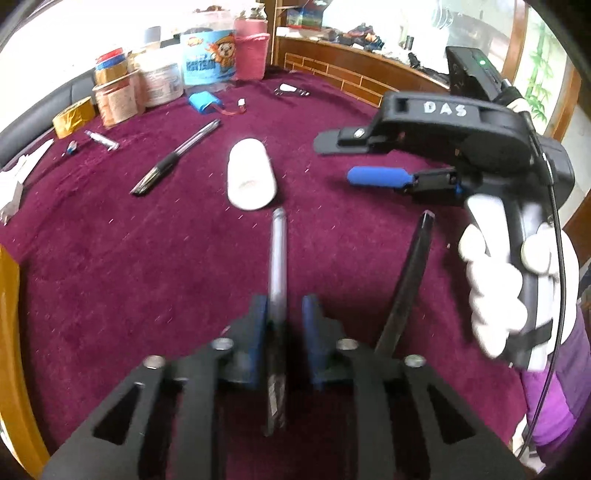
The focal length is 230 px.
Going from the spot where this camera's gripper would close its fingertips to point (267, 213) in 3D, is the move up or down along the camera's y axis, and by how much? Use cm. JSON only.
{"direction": "up", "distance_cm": 5.6}

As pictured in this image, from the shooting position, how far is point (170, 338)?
0.109m

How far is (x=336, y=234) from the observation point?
0.164m

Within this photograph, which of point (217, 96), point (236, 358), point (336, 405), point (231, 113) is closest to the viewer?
point (236, 358)

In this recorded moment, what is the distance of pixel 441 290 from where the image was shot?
142mm

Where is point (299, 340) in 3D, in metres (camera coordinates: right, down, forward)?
(0.009, 0.054, 0.117)

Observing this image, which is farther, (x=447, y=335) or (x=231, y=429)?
(x=447, y=335)

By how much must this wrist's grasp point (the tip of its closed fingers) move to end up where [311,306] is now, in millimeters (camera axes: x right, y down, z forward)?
(13, -5, -25)

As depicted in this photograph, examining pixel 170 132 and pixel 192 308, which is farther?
pixel 170 132

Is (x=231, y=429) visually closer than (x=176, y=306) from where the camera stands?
Yes

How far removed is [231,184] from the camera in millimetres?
158

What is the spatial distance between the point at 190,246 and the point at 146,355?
0.256 ft

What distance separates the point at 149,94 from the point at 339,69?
0.854 meters

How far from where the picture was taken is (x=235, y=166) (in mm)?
161

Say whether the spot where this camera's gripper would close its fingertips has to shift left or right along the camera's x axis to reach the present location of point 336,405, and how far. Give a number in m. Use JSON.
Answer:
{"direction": "right", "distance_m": 0.028}

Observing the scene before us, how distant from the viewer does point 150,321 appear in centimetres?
11.3

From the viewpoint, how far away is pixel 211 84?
30.7cm

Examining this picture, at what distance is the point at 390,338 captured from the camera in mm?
114

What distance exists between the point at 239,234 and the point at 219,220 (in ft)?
0.066

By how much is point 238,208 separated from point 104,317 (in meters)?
0.127

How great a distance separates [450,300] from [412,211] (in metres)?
0.091

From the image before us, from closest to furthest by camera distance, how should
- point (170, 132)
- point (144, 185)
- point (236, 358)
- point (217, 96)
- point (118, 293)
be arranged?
1. point (236, 358)
2. point (118, 293)
3. point (144, 185)
4. point (170, 132)
5. point (217, 96)

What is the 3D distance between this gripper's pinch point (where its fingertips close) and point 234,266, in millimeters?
38

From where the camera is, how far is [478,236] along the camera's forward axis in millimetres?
96

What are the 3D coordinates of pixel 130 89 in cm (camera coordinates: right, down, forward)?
(-23.9, -24.0, 23.4)

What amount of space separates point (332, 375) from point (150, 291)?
0.117 m

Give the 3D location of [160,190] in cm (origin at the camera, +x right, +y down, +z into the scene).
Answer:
(-10.9, -4.6, 17.7)
